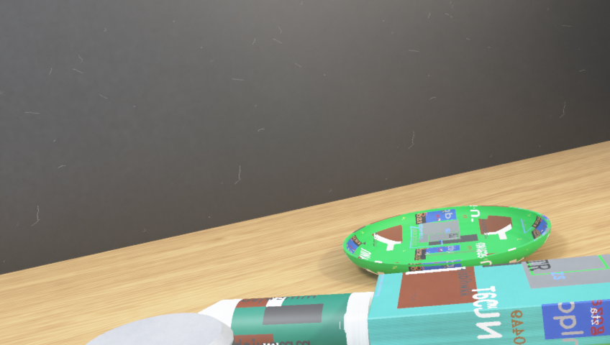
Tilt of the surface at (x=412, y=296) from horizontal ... 0 deg
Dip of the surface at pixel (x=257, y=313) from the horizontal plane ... 33 deg
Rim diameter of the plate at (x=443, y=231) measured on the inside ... 203 mm
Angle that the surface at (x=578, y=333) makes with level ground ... 90 deg
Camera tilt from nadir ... 81 deg
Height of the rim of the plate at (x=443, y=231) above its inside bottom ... 23 mm
